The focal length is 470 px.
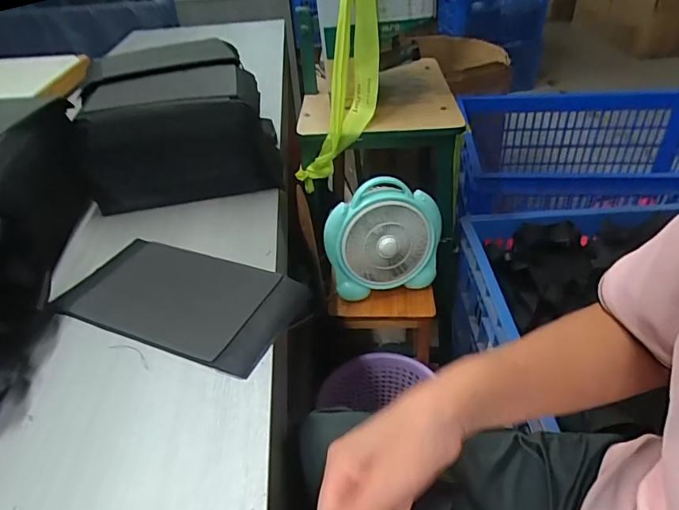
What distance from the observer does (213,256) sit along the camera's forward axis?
2.122ft

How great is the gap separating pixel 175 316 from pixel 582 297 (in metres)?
0.750

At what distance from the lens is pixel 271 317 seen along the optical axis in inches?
21.53

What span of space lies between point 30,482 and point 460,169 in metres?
1.432

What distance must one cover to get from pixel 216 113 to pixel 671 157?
5.498 ft

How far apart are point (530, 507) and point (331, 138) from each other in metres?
0.677

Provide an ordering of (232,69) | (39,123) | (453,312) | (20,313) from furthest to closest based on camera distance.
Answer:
1. (453,312)
2. (232,69)
3. (39,123)
4. (20,313)

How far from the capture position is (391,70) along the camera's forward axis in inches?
41.71

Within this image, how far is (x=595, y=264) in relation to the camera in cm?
100.3

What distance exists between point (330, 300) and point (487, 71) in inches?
50.33

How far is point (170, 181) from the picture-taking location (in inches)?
29.01

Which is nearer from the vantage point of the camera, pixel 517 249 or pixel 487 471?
pixel 487 471

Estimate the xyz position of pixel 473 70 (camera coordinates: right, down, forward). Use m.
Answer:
(0.494, -0.681, 1.738)

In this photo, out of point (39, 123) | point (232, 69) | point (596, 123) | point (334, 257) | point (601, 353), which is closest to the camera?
point (601, 353)

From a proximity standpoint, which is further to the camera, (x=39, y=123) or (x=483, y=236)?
(x=483, y=236)

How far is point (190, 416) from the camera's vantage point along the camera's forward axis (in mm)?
461

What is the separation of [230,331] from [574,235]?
0.902m

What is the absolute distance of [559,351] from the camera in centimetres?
36.4

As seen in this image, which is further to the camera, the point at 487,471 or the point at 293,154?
the point at 293,154

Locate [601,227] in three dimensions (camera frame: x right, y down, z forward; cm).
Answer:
(60.9, -6.3, 109.5)

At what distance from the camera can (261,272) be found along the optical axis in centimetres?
61.3

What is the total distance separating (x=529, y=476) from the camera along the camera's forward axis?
0.446 m

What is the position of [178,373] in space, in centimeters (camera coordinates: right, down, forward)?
(-17.2, 12.6, 50.3)
